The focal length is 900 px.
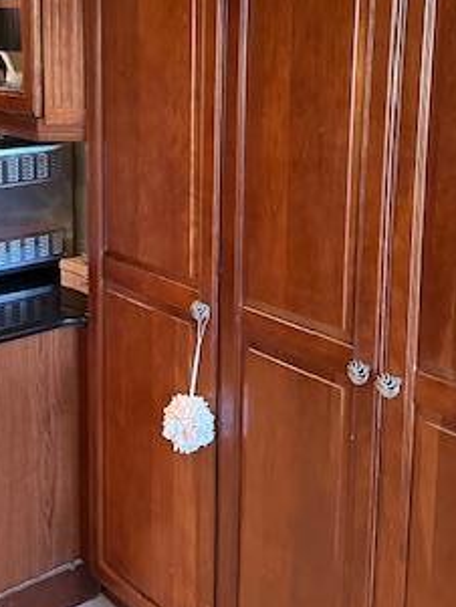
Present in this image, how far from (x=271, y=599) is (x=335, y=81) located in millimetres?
1019

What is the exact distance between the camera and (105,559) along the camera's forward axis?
2297 mm

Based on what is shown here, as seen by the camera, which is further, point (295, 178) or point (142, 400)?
point (142, 400)

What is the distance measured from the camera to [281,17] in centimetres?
152

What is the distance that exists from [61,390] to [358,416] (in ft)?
2.88

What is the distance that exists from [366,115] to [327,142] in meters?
0.09

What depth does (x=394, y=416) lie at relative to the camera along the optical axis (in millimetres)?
1529

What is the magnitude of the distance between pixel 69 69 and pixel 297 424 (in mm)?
921

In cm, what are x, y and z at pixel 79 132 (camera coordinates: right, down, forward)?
(-34, -39, 201)

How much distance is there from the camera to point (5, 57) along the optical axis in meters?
2.07

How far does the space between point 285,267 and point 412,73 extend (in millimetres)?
435

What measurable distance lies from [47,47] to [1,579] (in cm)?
127

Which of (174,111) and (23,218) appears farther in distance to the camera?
(23,218)

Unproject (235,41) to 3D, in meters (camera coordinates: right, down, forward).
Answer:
(0.01, -0.48, 1.60)

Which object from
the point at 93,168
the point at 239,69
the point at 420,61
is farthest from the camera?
the point at 93,168

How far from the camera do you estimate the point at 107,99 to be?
1923mm

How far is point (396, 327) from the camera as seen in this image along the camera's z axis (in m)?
1.48

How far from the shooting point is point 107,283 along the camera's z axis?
81.3 inches

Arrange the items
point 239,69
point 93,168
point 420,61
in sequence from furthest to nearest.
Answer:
point 93,168 → point 239,69 → point 420,61

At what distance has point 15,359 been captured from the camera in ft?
6.87

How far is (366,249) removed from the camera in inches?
58.5

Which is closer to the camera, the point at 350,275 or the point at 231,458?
the point at 350,275

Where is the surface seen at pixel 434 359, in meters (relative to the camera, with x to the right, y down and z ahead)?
(0.32, 0.08, 1.45)
